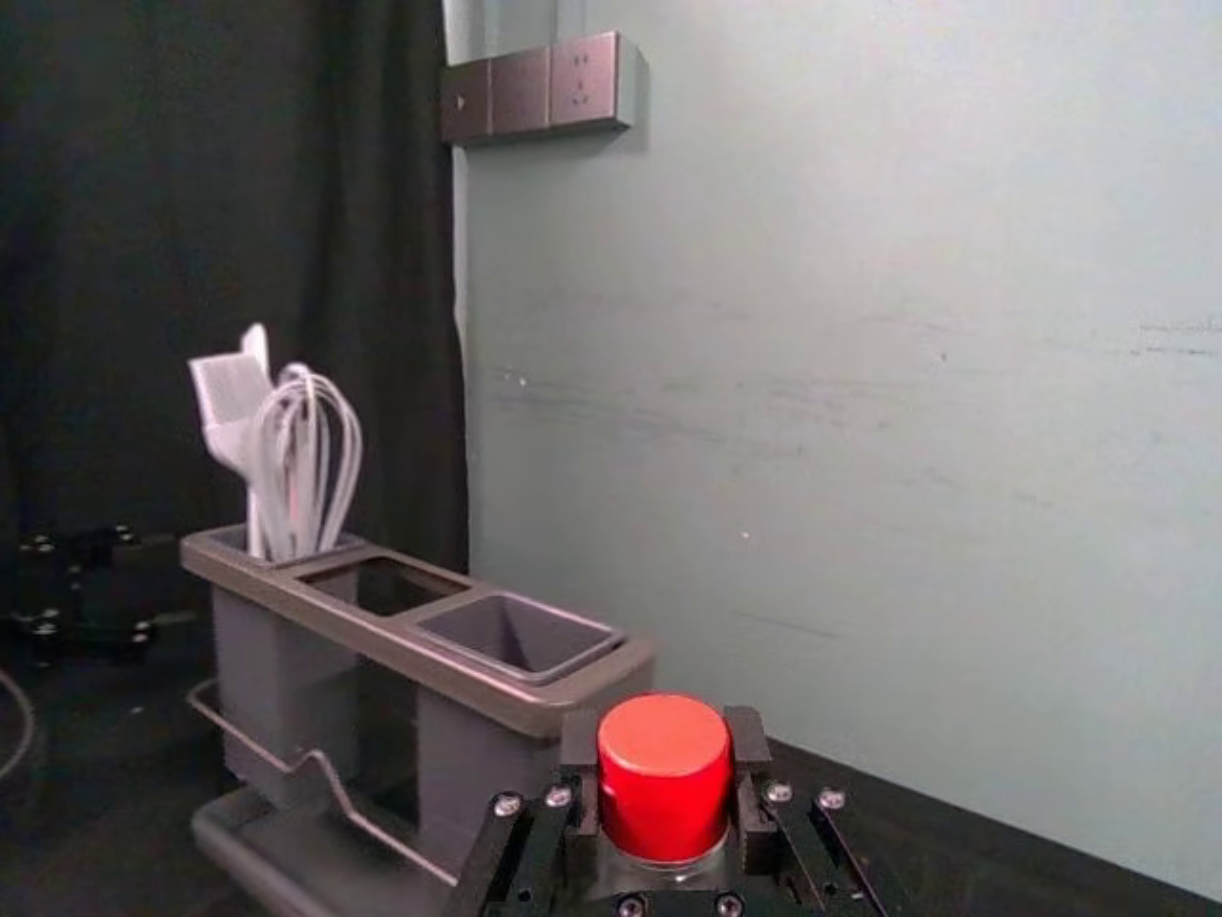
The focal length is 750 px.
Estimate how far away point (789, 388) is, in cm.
75.7
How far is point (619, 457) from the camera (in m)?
0.886
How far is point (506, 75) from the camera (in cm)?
84.4
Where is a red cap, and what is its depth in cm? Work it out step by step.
Location: (663, 744)
Edges: (602, 777), (730, 777)
Size in the image = 730 - 602 = 128 px
True size ≈ 2.4 cm
Depth = focal length * true size / size in the image = 750 * 2.4 / 128 = 14.1 cm
